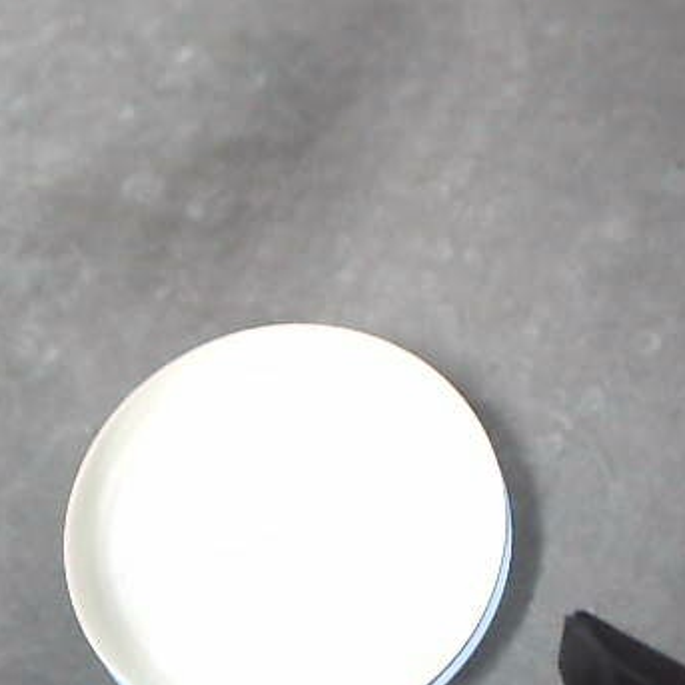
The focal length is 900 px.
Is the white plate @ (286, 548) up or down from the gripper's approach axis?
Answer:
down
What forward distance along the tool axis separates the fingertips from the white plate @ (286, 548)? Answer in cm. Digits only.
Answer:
27.7
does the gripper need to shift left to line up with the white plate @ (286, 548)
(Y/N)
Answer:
N.
